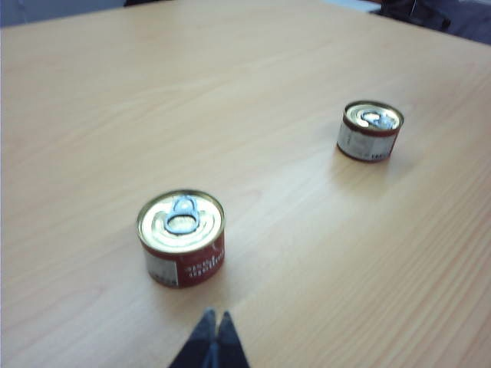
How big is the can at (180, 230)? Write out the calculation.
True size ≈ 6.2 cm
Edge pixels: (180, 190), (180, 287)
Size in pixels = 287 - 190 = 97 px
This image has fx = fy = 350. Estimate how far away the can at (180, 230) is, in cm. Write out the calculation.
Distance from the camera = focal length * true size / size in pixels = 350 * 6.2 / 97 = 22.4 cm
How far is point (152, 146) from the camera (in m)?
0.344
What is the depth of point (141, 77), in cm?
46.3
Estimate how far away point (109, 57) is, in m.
0.510
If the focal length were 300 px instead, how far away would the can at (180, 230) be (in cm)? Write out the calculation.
Distance from the camera = focal length * true size / size in pixels = 300 * 6.2 / 97 = 19.2 cm
